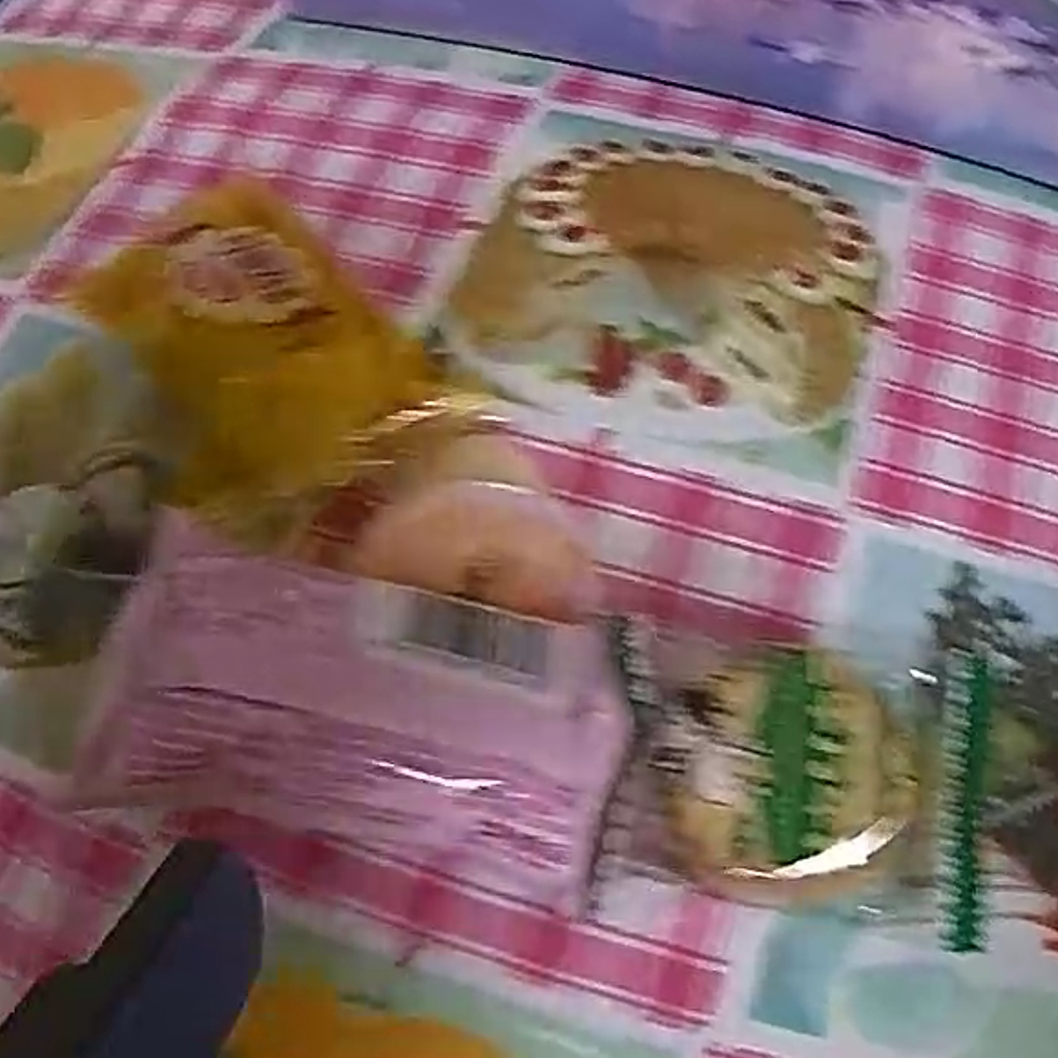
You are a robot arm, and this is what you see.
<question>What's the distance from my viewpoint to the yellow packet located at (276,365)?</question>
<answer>0.229 meters</answer>
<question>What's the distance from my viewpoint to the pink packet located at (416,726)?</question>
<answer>0.194 meters</answer>
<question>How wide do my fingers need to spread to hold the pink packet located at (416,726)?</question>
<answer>0.048 meters</answer>
